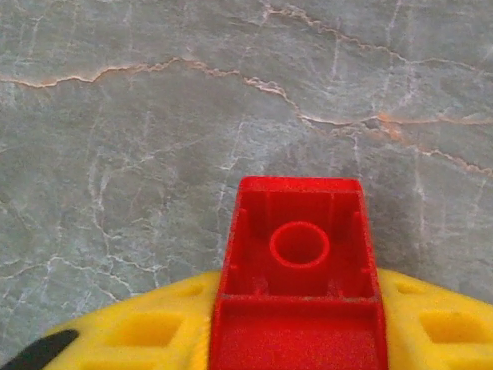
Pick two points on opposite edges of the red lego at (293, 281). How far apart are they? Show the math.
Real size ≈ 3.1 cm
Opposite edges: (221, 281), (376, 281)
Size in pixels = 376 - 221 = 155 px
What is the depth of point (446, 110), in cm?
12.1
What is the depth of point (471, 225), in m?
0.12
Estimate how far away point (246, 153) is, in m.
0.13
